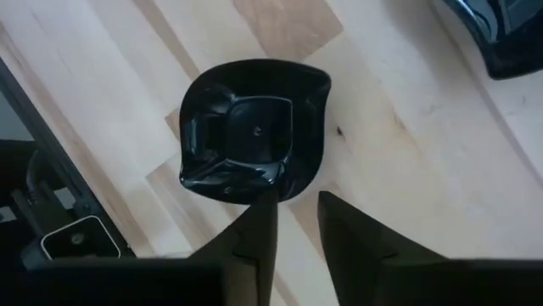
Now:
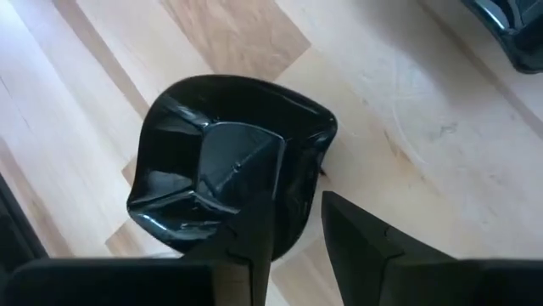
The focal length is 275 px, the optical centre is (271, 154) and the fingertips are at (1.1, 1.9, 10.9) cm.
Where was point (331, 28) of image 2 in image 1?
[361, 19]
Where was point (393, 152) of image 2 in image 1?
[395, 122]
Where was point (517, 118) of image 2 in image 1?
[483, 107]
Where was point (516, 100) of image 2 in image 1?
[484, 93]
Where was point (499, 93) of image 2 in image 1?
[474, 87]
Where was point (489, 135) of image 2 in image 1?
[463, 116]
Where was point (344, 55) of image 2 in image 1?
[368, 43]
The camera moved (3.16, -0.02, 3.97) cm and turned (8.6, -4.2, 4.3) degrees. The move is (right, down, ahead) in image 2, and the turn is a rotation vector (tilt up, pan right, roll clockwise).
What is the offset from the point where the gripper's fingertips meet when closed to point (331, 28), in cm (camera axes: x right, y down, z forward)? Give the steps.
Match in image 1: (361, 19)
Lens distortion: small
Corrected for the turn = (361, 19) rotated by (-8.6, 4.2, -4.3) degrees = (369, 58)
Shift in x = 369 - 331 = 38 px
Pixels from centre = 369 - 271 = 98 px
Depth = (focal length * move right - pixels from centre * move ahead) / shift = (275 * 3.16 - 98 * 3.97) / 38 = (869 - 389.06) / 38 = 479.94 / 38 = 12.6 cm
Right of the camera = (x - centre x) * depth / focal length = (331 - 271) * 12.6 / 275 = 2.7 cm
Down from the camera = (y - centre y) * depth / focal length = (28 - 154) * 12.6 / 275 = -5.8 cm
Offset = (right, down, depth) - fingertips = (2.7, -5.8, 12.6) - (1.1, 1.9, 10.9) = (1.6, -7.7, 1.7) cm
Would the fingertips close on that exact spot? no
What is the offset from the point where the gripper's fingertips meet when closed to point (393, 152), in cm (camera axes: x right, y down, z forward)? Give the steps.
Match in image 1: (395, 122)
Lens distortion: small
Corrected for the turn = (395, 122) rotated by (-8.6, 4.2, -4.3) degrees = (418, 153)
Shift in x = 418 - 393 = 25 px
Pixels from centre = 418 - 271 = 147 px
Depth = (focal length * move right - pixels from centre * move ahead) / shift = (275 * 3.16 - 147 * 3.97) / 25 = (869 - 583.59) / 25 = 285.41 / 25 = 11.4 cm
Right of the camera = (x - centre x) * depth / focal length = (393 - 271) * 11.4 / 275 = 5.1 cm
Down from the camera = (y - centre y) * depth / focal length = (152 - 154) * 11.4 / 275 = -0.1 cm
Offset = (right, down, depth) - fingertips = (5.1, -0.1, 11.4) - (1.1, 1.9, 10.9) = (4.0, -2.0, 0.5) cm
Would the fingertips close on that exact spot? maybe
